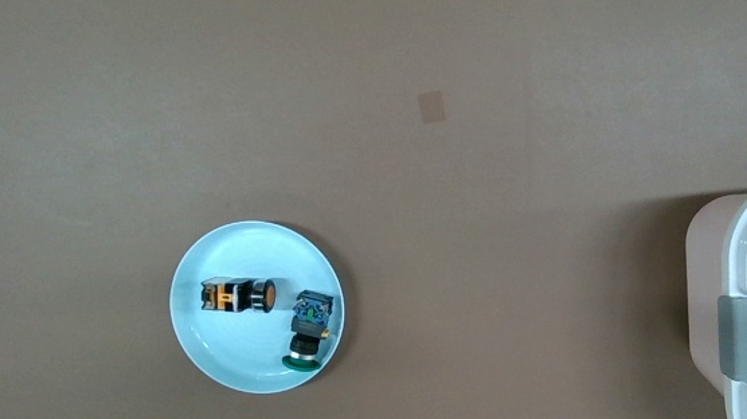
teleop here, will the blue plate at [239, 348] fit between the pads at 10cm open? nope
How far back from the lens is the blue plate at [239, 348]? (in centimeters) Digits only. 56.3
